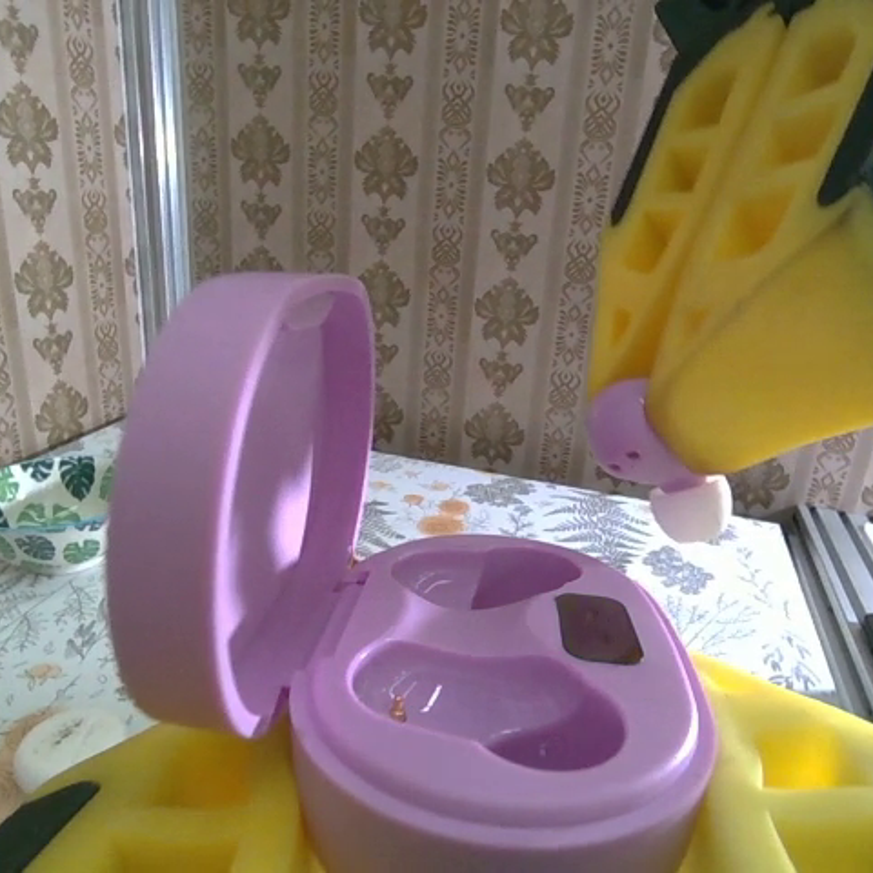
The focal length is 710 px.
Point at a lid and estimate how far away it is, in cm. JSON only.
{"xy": [264, 581], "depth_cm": 7.9}
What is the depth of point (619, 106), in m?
0.657
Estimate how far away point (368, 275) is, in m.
0.763
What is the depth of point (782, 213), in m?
0.091
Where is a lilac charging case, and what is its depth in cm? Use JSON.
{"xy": [491, 701], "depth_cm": 6.9}
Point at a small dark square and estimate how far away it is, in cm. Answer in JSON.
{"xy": [597, 626], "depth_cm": 7.7}
